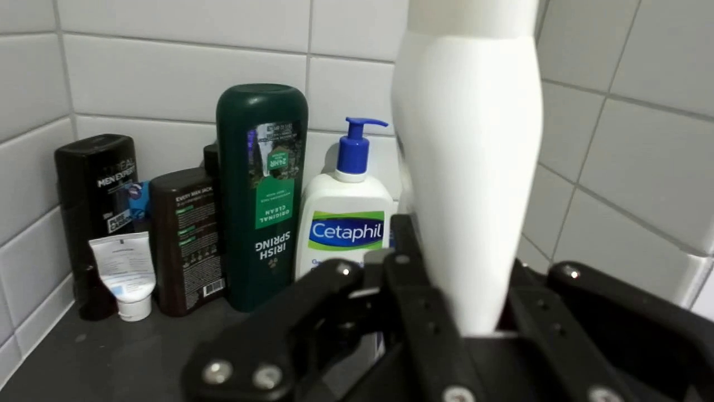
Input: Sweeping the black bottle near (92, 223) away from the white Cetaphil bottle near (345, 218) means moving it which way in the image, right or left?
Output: left
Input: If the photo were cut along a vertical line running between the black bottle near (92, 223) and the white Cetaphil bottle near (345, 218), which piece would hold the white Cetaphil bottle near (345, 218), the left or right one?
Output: right
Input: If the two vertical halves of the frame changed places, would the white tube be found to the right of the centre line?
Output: yes
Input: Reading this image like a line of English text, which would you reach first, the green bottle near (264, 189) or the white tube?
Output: the white tube
